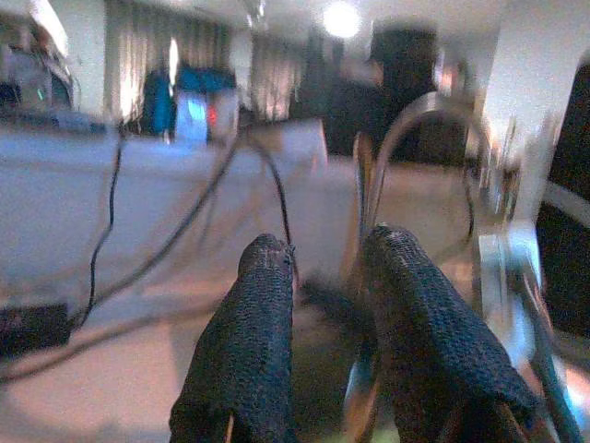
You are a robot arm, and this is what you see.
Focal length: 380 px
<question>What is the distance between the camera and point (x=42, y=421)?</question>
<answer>32.2 cm</answer>
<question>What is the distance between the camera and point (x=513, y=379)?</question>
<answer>5.8 cm</answer>
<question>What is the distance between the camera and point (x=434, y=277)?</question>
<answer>7.4 cm</answer>
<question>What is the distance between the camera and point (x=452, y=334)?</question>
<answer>6.2 cm</answer>
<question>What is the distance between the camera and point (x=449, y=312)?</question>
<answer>6.6 cm</answer>
